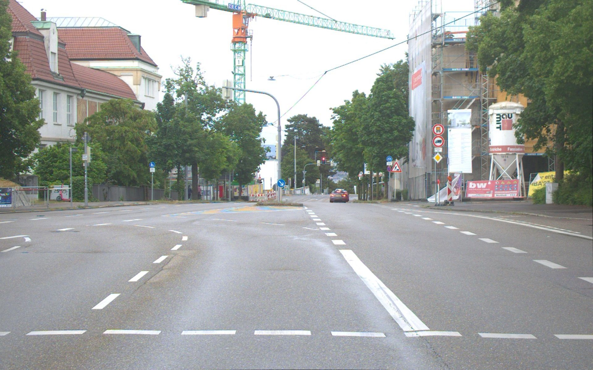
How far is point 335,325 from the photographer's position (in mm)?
10491

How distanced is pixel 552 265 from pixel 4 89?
44772 mm

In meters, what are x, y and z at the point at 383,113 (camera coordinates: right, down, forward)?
(6.40, -4.90, 76.16)

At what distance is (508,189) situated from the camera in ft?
229

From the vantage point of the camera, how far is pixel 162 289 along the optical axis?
13554mm

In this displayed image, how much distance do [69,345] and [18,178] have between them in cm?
4782

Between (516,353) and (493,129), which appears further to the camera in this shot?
(493,129)

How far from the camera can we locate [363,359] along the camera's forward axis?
8692 mm

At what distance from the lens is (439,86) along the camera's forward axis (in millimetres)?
75901

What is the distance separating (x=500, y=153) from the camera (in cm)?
7123

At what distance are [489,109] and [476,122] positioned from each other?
332 cm

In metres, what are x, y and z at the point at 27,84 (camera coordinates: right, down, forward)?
(-15.38, -5.57, 60.90)

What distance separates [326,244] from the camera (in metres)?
22.5

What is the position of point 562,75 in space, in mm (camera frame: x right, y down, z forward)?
(9745, -3840, 38524)

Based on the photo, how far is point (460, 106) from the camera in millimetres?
77467

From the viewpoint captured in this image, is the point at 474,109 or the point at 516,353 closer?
the point at 516,353

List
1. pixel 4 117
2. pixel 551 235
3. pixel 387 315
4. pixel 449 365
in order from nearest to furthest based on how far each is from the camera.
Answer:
pixel 449 365 → pixel 387 315 → pixel 551 235 → pixel 4 117

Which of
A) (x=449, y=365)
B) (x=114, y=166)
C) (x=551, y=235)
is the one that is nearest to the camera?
(x=449, y=365)

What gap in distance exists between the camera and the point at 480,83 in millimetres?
76350

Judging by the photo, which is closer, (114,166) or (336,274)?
(336,274)

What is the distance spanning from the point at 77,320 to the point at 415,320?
344 cm

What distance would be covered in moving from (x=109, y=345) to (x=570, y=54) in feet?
106

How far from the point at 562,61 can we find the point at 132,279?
3001 cm
